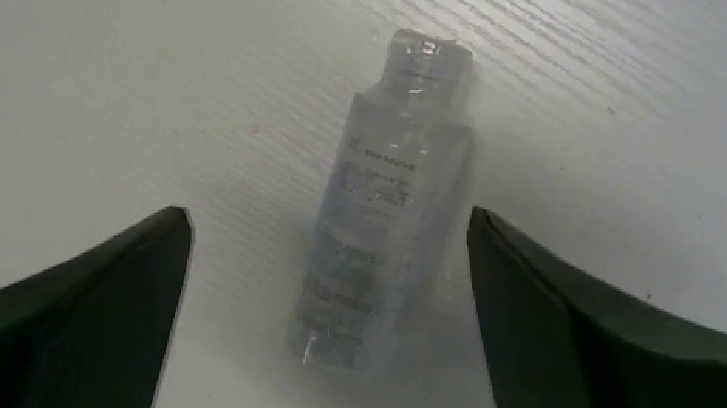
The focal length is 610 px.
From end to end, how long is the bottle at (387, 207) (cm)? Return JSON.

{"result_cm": 11.2}

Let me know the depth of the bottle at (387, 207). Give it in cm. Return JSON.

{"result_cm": 19.2}

